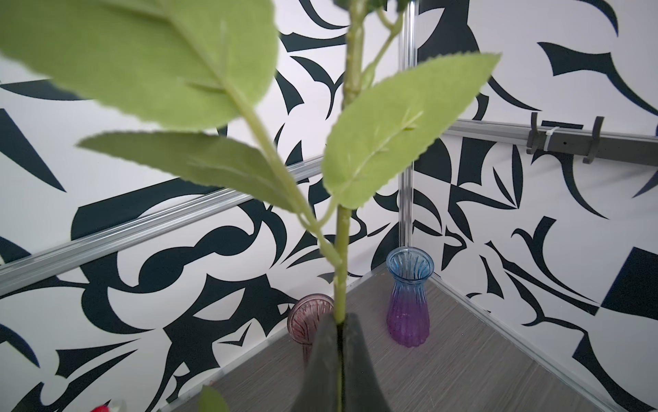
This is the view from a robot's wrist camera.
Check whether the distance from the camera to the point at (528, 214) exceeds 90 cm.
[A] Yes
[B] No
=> [B] No
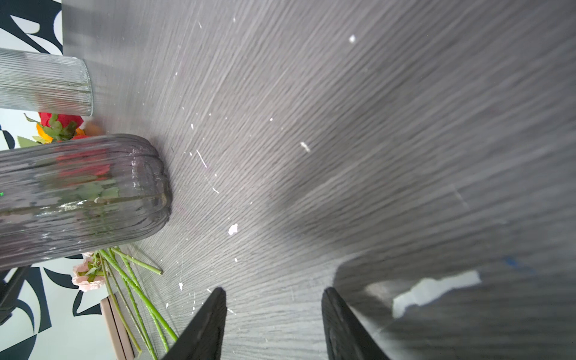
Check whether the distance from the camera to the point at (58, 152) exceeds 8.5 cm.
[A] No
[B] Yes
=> [B] Yes
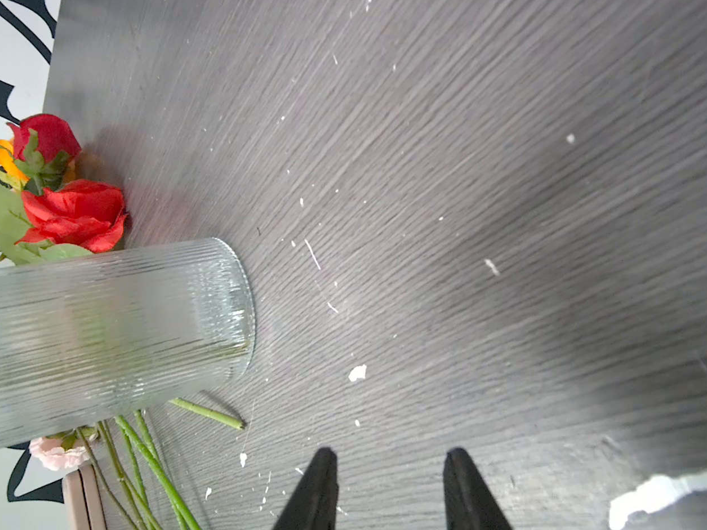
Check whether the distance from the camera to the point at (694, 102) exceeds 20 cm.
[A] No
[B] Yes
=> [A] No
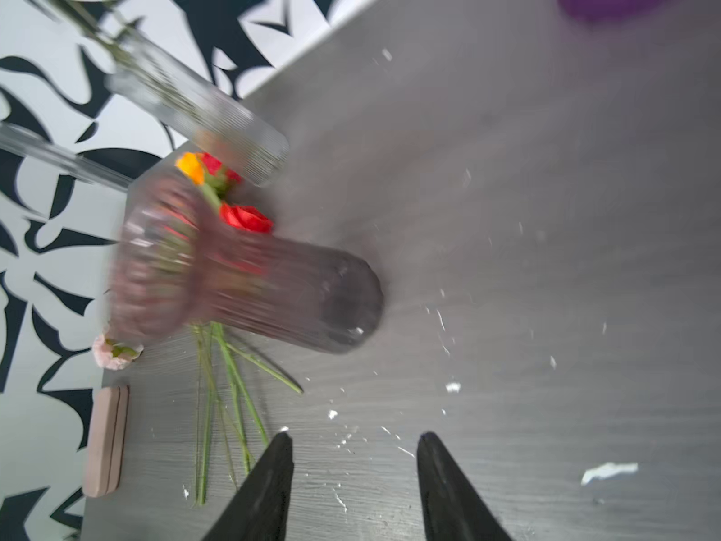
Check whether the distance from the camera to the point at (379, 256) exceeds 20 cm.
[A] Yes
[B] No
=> [A] Yes
